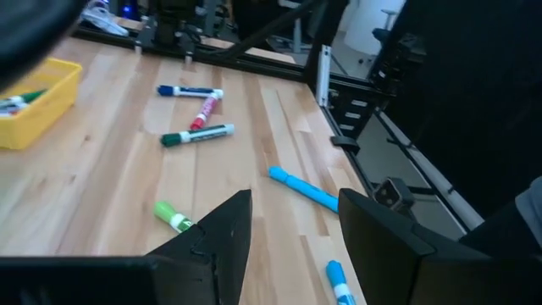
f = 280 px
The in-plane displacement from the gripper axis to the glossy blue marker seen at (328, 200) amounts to 0.067 metres to the right and 0.137 metres down.
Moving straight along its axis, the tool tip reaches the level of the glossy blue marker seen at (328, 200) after 0.248 metres.
